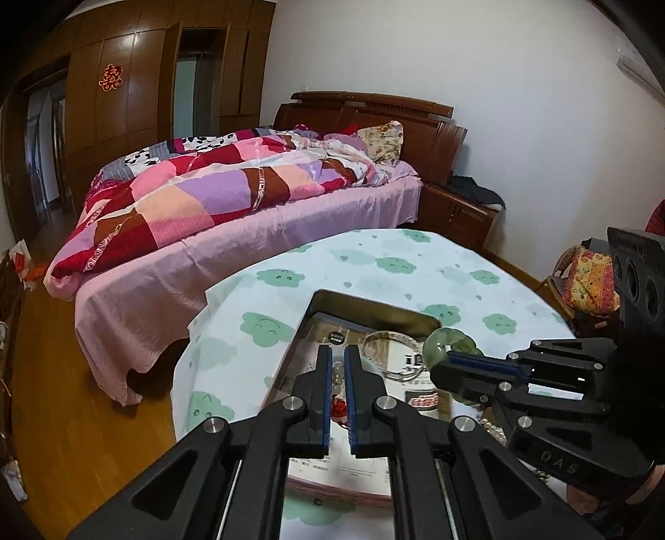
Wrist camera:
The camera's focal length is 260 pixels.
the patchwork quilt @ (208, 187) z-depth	744 millimeters
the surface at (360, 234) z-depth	485 millimeters
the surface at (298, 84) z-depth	2266 millimeters
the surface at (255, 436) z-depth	63 millimeters
